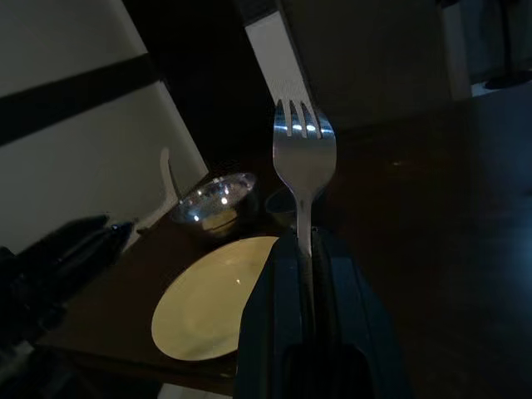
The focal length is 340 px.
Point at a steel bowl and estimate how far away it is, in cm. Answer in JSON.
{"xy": [233, 211], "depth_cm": 53.3}
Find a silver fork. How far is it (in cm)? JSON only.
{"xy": [303, 145], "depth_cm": 12.3}
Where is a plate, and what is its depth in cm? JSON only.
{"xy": [198, 312], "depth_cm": 41.5}
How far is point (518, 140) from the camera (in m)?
0.476
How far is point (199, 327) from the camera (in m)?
0.384
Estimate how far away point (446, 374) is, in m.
0.230
